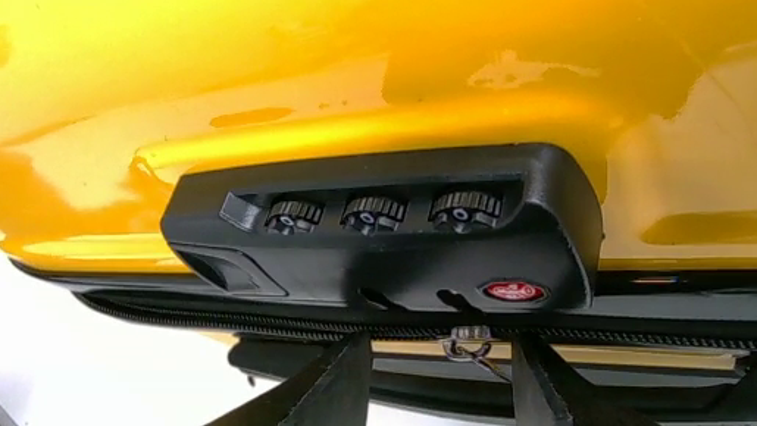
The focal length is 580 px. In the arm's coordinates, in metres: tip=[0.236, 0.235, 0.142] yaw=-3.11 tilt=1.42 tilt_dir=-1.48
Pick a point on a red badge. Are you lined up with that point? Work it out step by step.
Red badge: at (513, 291)
Where the gripper would land if lowered vertically: (441, 343)
Gap right in the picture: about 0.030 m
Gap up in the picture: about -0.006 m (measured in the arm's xy plane; from this camera angle, the point appears above the landing spot)
Picture right, in the arm's axes = (cos(yaw), sin(yaw)) = (cos(-3.11), sin(-3.11)) = (-1.000, -0.032)
Picture up, in the arm's axes = (-sin(yaw), cos(yaw)) = (0.032, -1.000)
Move = gap right * picture right + gap up * picture up = 0.030 * (-1.000, -0.032) + (-0.006) * (0.032, -1.000) = (-0.030, 0.005) m
Goal = tip + move = (0.236, 0.235) + (-0.030, 0.005) = (0.206, 0.240) m
Length of the move = sqrt((-0.030)^2 + 0.005^2) = 0.030 m
Lined up (within 0.02 m)? 0.030 >= 0.02, so no
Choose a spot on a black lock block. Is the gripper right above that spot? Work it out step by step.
Black lock block: at (384, 228)
Where the gripper would land if lowered vertically: (441, 343)
Gap right in the picture: about 0.014 m (measured in the arm's xy plane; from this camera angle, the point appears left of the landing spot)
Gap up in the picture: about -0.002 m
Picture right, in the arm's axes = (cos(yaw), sin(yaw)) = (cos(-3.11), sin(-3.11)) = (-1.000, -0.032)
Picture up, in the arm's axes = (-sin(yaw), cos(yaw)) = (0.032, -1.000)
Move = gap right * picture right + gap up * picture up = 0.014 * (-1.000, -0.032) + (-0.002) * (0.032, -1.000) = (-0.014, 0.002) m
Goal = tip + move = (0.236, 0.235) + (-0.014, 0.002) = (0.222, 0.237) m
Length of the move = sqrt((-0.014)^2 + 0.002^2) = 0.014 m
Lined up (within 0.02 m)? 0.014 < 0.02, so yes
